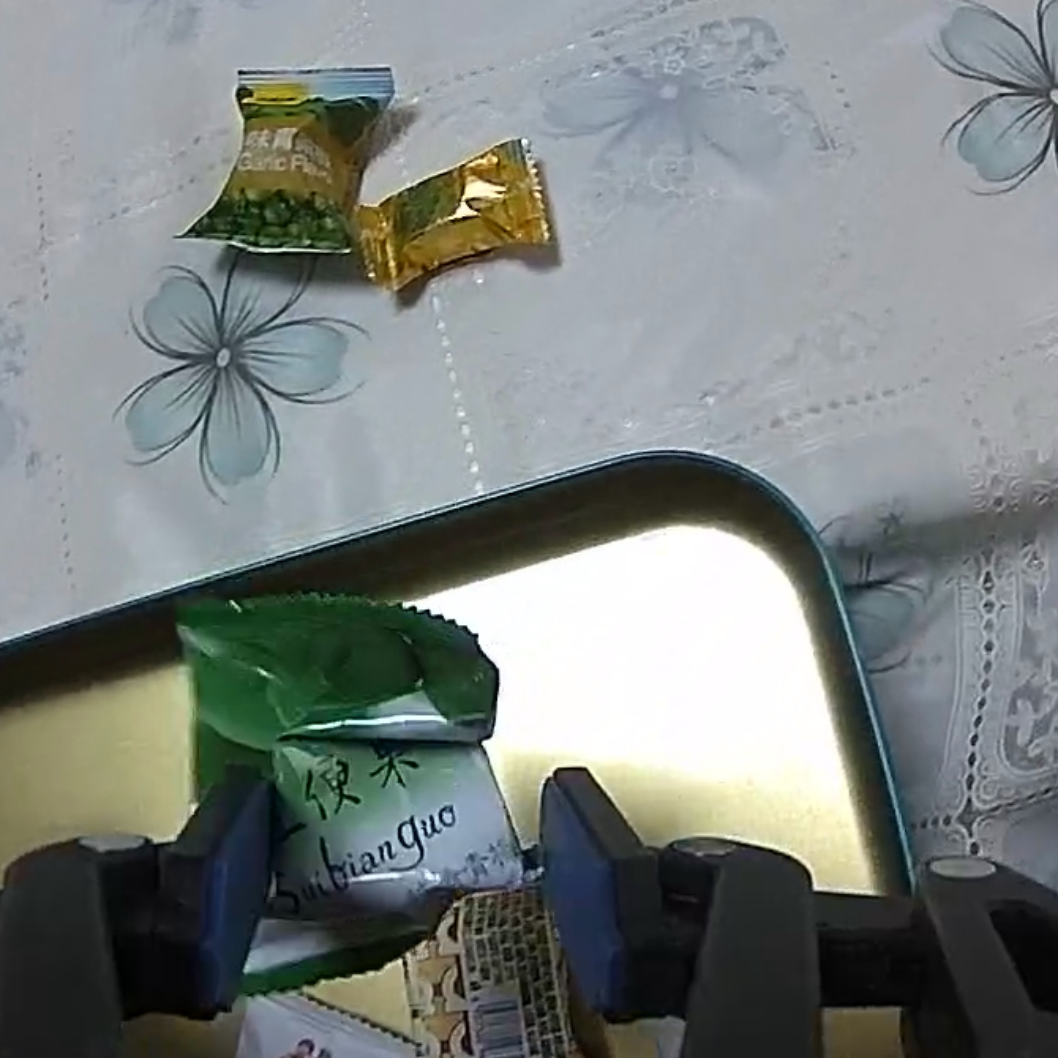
Input: Is the gold candy too wide for the fingers, given they open to 50 mm? Format: JSON
Output: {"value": false}
Input: Relative to the photo, should the gold candy be pushed down or up so it arrives at the green-and-white packet seen at [378, 812]? Format: JSON
Output: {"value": "down"}
Input: Relative to the green pea packet seen at [297, 165], which way is the gold candy in the photo: right or left? Format: JSON
Output: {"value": "right"}
